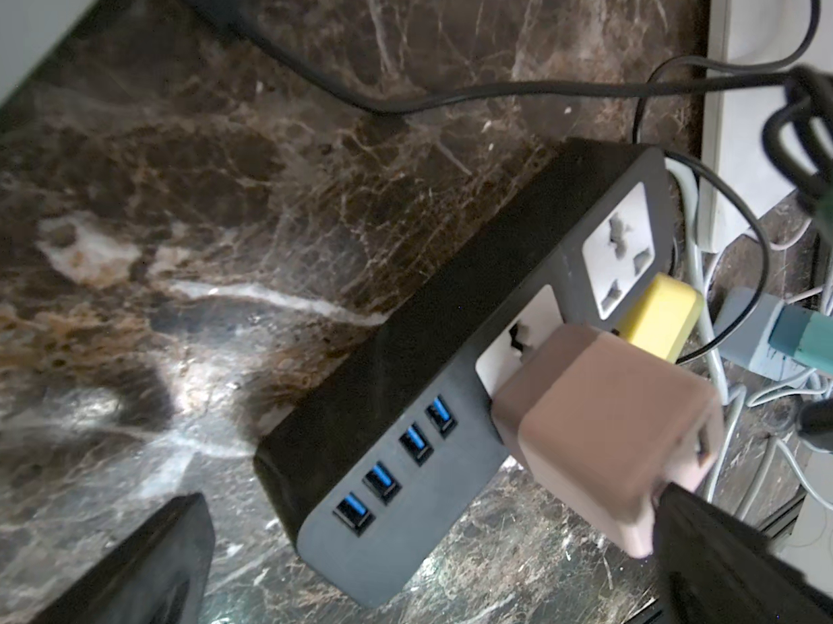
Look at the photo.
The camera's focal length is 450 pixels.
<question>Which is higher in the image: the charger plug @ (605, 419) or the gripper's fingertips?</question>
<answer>The charger plug @ (605, 419) is higher in the image.</answer>
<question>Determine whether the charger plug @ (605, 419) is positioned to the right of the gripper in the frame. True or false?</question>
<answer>True.</answer>
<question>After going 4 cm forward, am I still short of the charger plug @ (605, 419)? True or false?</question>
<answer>False.</answer>
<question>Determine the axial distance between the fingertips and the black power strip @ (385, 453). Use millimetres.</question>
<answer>Roughly 19 mm.</answer>
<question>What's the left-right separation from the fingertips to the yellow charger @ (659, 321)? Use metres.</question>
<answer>It comes to 0.096 m to the right.</answer>
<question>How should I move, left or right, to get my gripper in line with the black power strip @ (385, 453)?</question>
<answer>Easy: left.</answer>
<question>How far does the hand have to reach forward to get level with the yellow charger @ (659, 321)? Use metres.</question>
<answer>0.094 m or so.</answer>
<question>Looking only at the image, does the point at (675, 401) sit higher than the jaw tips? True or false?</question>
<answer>True.</answer>
